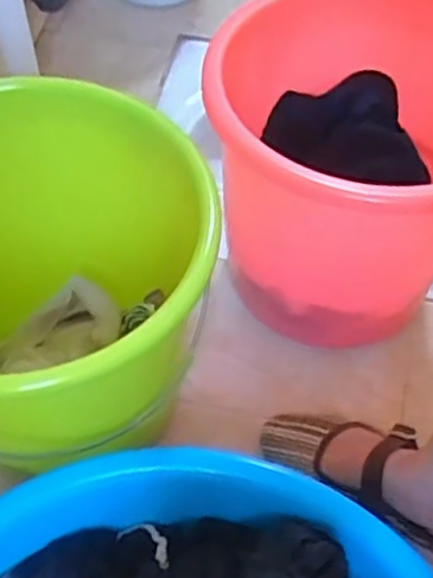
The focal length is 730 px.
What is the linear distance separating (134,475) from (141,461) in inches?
0.53

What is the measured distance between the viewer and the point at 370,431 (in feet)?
2.486

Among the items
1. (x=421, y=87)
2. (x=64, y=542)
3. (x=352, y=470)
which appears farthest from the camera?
(x=421, y=87)

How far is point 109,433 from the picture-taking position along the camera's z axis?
0.650 meters

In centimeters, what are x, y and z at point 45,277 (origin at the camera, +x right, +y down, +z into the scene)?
(-18.3, -1.1, 78.1)

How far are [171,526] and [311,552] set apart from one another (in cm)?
14.4

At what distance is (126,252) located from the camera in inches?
29.11

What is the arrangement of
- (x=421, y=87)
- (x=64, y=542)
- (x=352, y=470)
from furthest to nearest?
(x=421, y=87) > (x=352, y=470) > (x=64, y=542)

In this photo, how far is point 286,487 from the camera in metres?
0.588

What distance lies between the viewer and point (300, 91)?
0.850m

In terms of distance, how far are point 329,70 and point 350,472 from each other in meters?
0.444

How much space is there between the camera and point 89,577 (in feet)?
1.988

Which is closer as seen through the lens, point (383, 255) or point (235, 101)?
point (383, 255)

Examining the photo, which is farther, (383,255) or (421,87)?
(421,87)

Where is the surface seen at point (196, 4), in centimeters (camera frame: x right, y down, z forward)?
(-3.2, -45.3, 120.4)

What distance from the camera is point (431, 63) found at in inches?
30.77

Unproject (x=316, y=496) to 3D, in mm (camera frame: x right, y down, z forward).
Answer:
(82, 170, 584)

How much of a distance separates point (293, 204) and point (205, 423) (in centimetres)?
29.4

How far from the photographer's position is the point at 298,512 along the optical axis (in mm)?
589

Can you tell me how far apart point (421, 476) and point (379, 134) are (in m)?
0.370

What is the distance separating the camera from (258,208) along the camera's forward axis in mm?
666

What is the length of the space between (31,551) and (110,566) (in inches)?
2.71

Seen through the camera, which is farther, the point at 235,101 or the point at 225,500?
the point at 235,101
